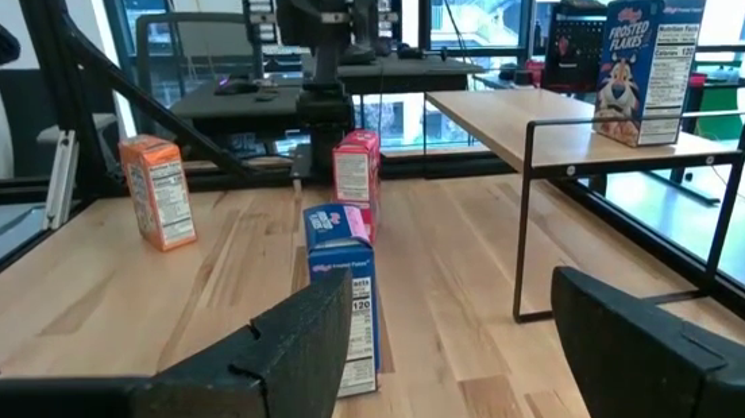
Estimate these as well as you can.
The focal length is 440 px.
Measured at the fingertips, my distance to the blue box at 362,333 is 20 centimetres.
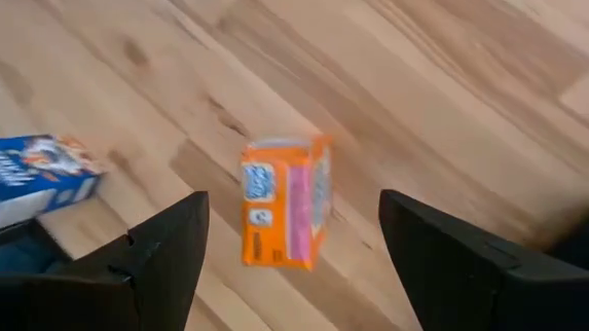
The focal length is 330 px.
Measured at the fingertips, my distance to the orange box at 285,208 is 8 centimetres.
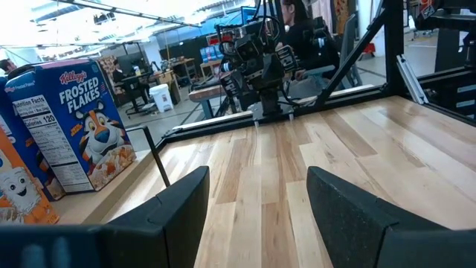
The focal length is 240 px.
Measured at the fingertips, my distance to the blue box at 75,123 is 20 centimetres.
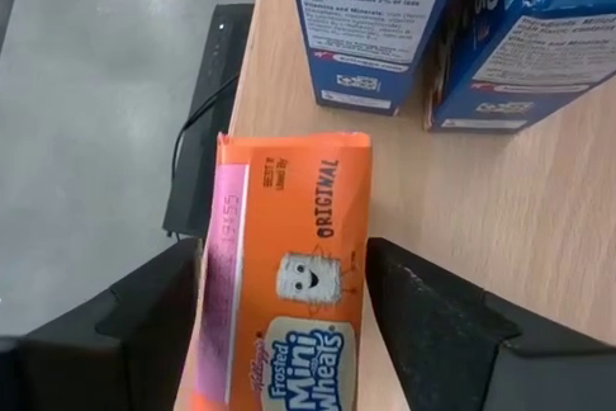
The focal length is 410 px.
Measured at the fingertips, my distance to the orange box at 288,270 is 2 centimetres.
